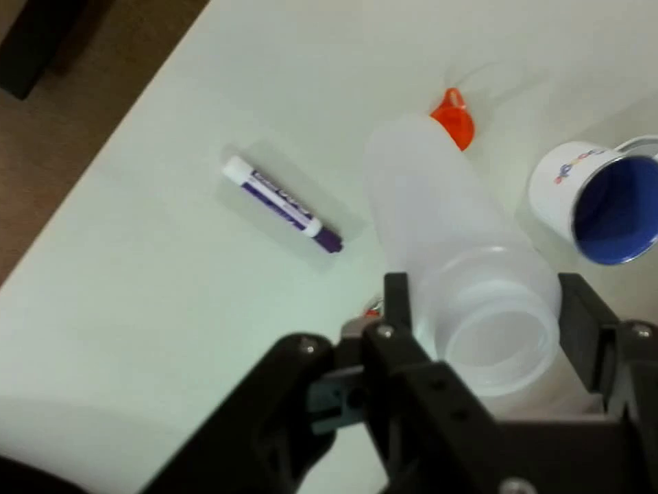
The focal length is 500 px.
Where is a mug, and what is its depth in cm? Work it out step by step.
Position in the image: (602, 196)
Endpoints: (598, 145), (608, 264)
Size in the image = √((608 − 598)² + (264 − 145)²) = 119 px
True size ≈ 10.3 cm
Distance from the camera = focal length × true size ÷ size in the image = 500 × 10.3 ÷ 119 = 43.3 cm
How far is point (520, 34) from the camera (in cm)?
42.2
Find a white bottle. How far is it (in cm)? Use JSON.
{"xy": [483, 282], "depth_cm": 14.1}
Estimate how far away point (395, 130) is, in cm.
24.7
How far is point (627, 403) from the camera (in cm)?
9.9
